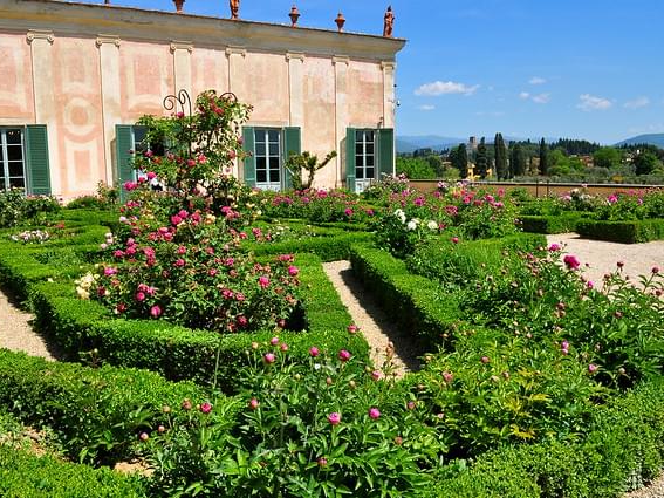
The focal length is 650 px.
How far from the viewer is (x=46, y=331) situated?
6668mm

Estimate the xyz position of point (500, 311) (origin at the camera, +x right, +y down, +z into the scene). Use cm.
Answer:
(136, 50, 524)

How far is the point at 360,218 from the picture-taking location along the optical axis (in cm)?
1275

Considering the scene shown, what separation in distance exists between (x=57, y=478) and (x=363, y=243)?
693 centimetres

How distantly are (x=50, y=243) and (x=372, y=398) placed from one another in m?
8.38

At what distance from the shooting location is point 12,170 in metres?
15.7

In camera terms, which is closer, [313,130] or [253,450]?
[253,450]

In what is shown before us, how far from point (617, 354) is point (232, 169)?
15.4 meters

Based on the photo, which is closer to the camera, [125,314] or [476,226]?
[125,314]

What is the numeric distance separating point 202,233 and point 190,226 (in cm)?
14

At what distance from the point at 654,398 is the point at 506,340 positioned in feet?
3.47

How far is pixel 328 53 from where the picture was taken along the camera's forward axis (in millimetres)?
19984

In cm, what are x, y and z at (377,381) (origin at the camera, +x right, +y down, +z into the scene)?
(24, 69, 340)

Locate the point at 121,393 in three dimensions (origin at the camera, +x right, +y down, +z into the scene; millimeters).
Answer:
(-1265, 864, 3888)

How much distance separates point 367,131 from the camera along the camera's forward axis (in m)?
21.2

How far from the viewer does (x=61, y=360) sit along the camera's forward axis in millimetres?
5832

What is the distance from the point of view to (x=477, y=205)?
10746mm

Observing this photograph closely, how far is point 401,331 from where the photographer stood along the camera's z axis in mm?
6678

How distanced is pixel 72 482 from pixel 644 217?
13.4m

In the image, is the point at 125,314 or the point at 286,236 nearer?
the point at 125,314

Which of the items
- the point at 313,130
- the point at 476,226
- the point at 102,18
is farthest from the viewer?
the point at 313,130

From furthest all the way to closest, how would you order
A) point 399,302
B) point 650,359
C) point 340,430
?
1. point 399,302
2. point 650,359
3. point 340,430

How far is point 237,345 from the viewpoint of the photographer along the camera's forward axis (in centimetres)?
480
